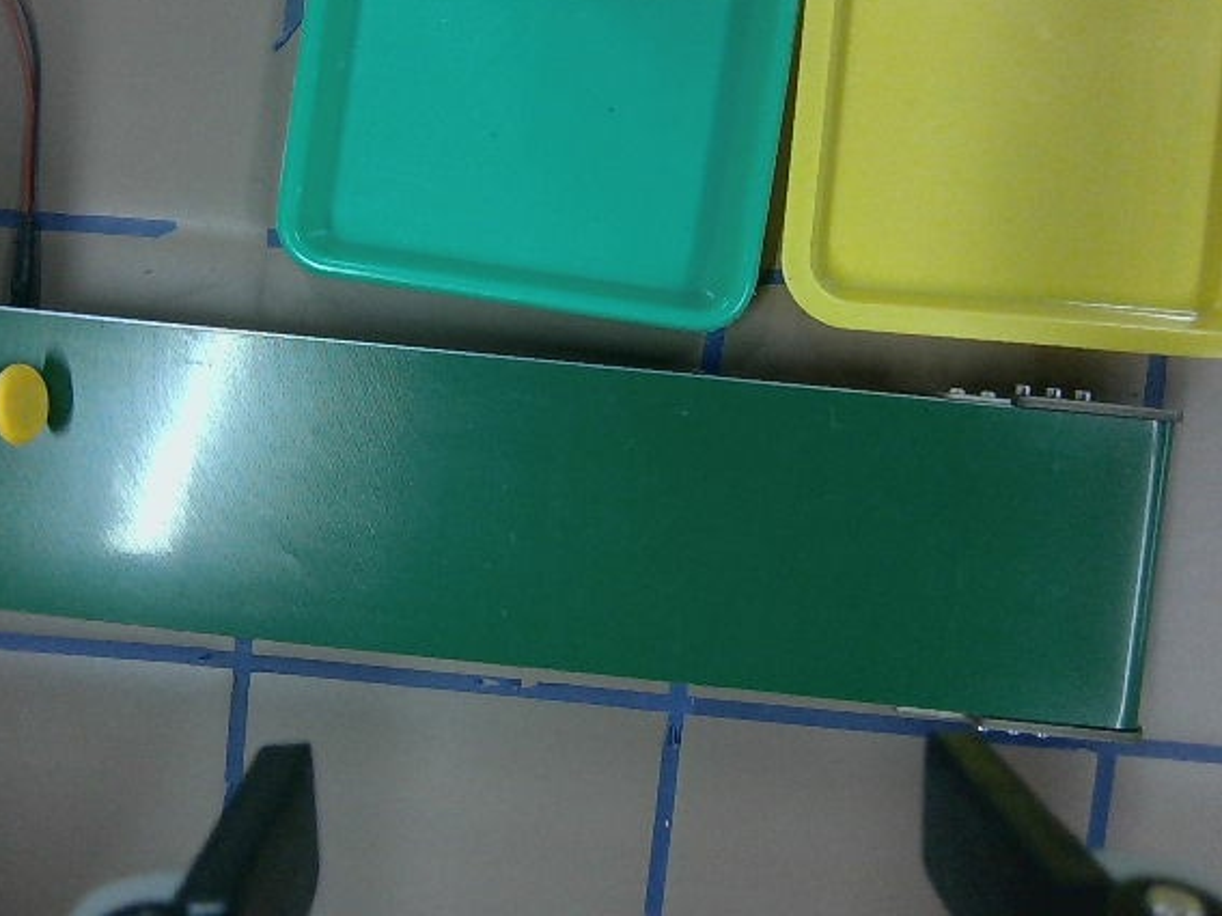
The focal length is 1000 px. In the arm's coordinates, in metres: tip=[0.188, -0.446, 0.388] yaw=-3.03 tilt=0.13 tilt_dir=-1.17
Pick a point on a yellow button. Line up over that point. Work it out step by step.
Yellow button: pixel (20, 399)
Where the gripper would land: (592, 527)
Offset right in the image ~ -0.271 m
Offset up in the image ~ 0.068 m
Image right, in the arm's axes = (cos(yaw), sin(yaw)) = (cos(-3.03), sin(-3.03)) = (-0.994, -0.111)
Image up, in the arm's axes = (-sin(yaw), cos(yaw)) = (0.111, -0.994)
Move = offset right * image right + offset up * image up = -0.271 * (-0.994, -0.111) + 0.068 * (0.111, -0.994) = (0.277, -0.038) m
New position = tip + move = (0.188, -0.446) + (0.277, -0.038) = (0.465, -0.484) m
Length of the move = sqrt(0.277**2 + (-0.038)**2) = 0.280 m
Lined up already (within 0.02 m)? 0.280 >= 0.02, so no
